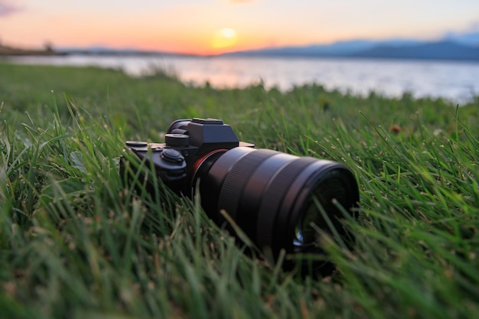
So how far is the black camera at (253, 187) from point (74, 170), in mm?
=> About 150 mm apart.
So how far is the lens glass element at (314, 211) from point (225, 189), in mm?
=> About 68 mm apart.
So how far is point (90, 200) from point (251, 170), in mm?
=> About 121 mm apart.
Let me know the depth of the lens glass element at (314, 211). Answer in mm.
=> Roughly 462 mm from the viewpoint.
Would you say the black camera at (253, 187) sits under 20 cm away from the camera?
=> No.
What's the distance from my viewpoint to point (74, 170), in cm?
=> Maybe 50.7 cm.
